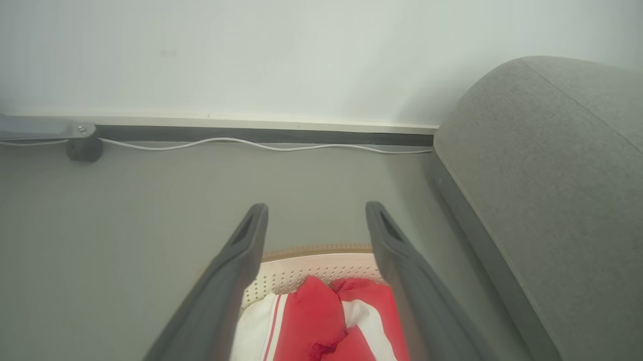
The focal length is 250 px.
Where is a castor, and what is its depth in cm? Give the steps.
Pixel: (84, 148)
Endpoints: (83, 138), (86, 162)
Size in the image = sqrt((86 - 83)**2 + (162 - 138)**2) = 24 px
Physical size ~ 5.2 cm
Depth = focal length * physical size / size in the image = 250 * 5.2 / 24 = 54.2 cm
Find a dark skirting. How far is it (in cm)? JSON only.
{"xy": [261, 134], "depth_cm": 63.8}
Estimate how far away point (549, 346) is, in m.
0.344
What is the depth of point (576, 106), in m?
0.330
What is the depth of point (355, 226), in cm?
54.6
